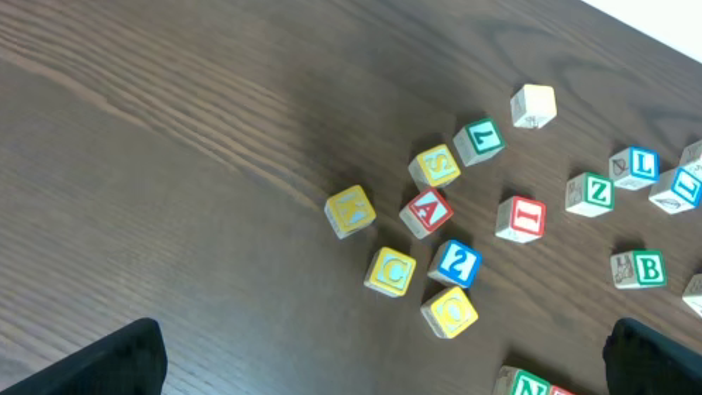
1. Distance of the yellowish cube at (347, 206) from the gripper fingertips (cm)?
~26.9 centimetres.
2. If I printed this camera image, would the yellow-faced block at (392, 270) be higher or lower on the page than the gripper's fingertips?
Higher.
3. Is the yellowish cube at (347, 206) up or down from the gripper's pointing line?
Down.
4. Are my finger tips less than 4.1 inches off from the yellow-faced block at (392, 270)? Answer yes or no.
No.
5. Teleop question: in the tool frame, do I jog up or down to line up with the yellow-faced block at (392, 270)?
Down.
